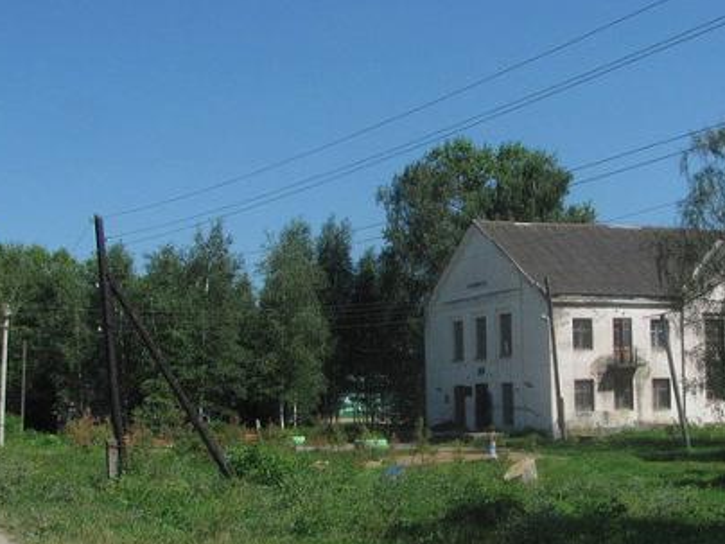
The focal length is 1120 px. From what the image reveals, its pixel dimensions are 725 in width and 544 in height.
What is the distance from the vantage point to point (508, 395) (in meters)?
53.5

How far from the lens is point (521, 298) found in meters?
52.8

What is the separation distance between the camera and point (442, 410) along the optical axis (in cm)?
5919

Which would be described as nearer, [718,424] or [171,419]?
[171,419]

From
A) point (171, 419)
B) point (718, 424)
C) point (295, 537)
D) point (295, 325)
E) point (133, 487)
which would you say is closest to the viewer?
point (295, 537)

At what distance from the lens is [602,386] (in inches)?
2045

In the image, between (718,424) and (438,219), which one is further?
(438,219)

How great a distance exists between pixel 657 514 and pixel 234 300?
47220 millimetres

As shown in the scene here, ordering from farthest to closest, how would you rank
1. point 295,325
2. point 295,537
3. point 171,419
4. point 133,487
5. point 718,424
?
1. point 295,325
2. point 718,424
3. point 171,419
4. point 133,487
5. point 295,537

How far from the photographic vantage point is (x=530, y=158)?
71.9 metres

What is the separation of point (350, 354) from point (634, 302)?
20.9m

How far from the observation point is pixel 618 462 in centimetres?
3089

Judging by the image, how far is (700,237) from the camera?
1650 inches

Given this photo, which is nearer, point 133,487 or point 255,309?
point 133,487

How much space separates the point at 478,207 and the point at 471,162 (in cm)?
421

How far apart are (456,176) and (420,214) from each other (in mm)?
4072

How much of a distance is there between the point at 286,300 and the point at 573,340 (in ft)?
58.5

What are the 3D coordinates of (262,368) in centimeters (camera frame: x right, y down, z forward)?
(-543, 532, 6158)

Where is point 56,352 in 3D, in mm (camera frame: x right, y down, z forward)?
(-19369, 5169, 72333)

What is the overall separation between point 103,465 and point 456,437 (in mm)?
24169

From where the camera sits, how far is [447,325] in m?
59.3

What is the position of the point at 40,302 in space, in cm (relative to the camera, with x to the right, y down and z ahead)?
(-2266, 221, 8070)

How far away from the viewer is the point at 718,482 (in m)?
24.1
